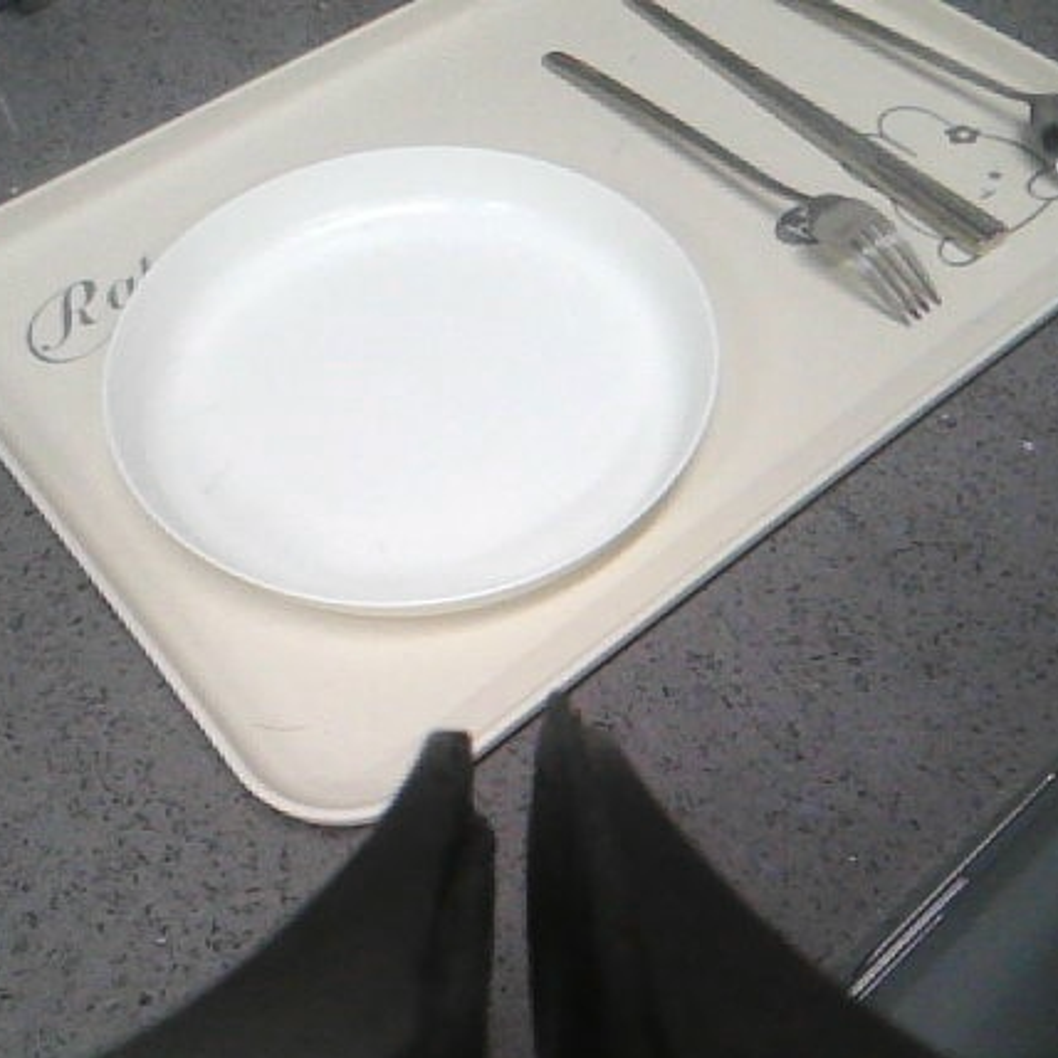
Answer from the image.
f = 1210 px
**For someone facing the lens head-on, which arm, left or right, could reach the fork at (844,223) without crossing their body?**
left

**If the fork at (844,223) were pushed to the right in the image, would it end up nearer the photo's centre?**
no

